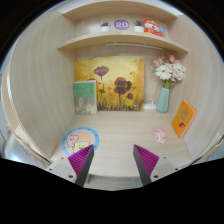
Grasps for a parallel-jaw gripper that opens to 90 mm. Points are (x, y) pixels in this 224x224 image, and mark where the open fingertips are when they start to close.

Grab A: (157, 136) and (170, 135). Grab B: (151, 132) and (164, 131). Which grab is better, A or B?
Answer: B

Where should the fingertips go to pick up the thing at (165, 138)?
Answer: [[152, 136], [167, 138]]

